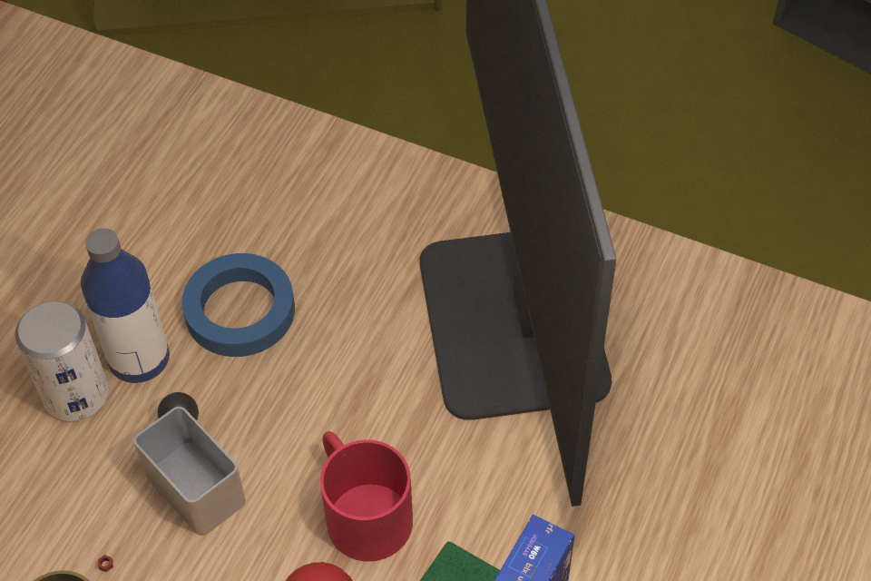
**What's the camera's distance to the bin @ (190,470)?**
The depth is 1.45 m.

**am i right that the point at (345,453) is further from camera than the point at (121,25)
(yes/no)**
no

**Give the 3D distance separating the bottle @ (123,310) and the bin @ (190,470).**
Close to 0.17 m.

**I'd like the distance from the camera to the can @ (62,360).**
Looks like 1.39 m.

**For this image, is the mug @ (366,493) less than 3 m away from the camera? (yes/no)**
yes

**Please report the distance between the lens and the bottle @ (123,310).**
It's 1.41 m away.

